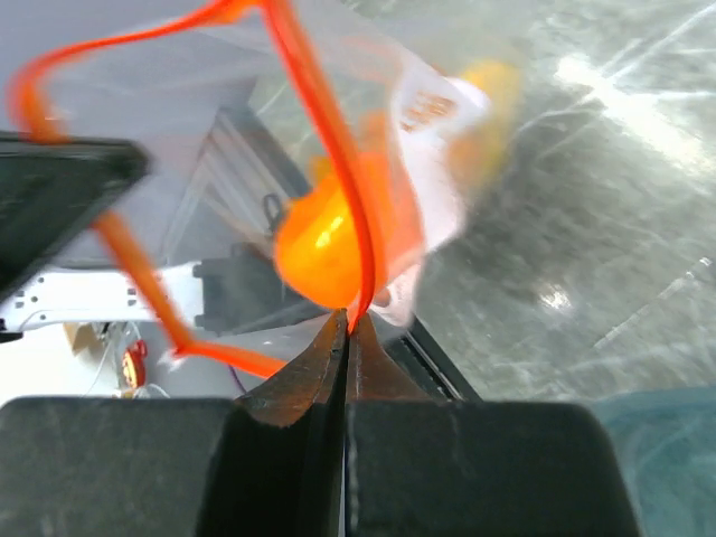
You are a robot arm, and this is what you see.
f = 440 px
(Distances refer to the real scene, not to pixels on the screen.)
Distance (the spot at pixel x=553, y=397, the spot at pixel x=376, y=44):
0.387 meters
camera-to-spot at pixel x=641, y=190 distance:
0.323 meters
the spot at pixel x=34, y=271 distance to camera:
0.172 meters
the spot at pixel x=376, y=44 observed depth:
0.461 meters
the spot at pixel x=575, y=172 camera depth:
0.350 meters
